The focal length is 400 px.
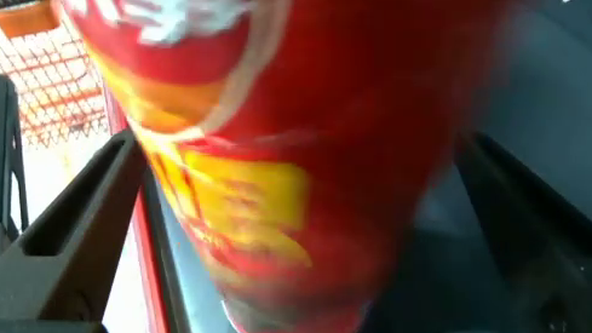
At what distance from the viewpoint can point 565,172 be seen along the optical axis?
8.64 inches

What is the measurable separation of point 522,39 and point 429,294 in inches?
7.87

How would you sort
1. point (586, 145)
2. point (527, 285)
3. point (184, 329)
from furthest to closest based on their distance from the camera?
point (586, 145) > point (184, 329) > point (527, 285)

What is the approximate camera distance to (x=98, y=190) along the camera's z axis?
93mm

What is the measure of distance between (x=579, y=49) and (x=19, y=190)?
1.567ft

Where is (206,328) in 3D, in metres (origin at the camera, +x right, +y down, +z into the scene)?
(-0.039, 0.070, 0.173)

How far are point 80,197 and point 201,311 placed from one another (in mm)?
103

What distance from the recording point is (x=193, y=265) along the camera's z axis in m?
0.188

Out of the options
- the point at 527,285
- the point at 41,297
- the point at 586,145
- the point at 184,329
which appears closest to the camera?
the point at 41,297

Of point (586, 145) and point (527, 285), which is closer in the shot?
point (527, 285)

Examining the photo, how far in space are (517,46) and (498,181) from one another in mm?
220

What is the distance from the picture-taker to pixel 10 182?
0.357 m

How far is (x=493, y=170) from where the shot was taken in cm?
10.3

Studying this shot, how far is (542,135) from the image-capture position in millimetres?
233

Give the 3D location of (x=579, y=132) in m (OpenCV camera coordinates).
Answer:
(0.160, -0.019, 0.230)

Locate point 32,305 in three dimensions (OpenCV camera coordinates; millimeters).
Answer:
(-45, 24, 65)

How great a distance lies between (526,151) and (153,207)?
209 mm

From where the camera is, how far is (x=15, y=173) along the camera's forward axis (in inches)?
14.59

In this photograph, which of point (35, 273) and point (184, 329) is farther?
point (184, 329)

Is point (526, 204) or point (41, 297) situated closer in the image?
point (41, 297)

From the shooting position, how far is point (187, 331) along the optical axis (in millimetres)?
174

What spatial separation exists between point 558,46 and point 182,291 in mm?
279

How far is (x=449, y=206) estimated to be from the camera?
0.674 feet
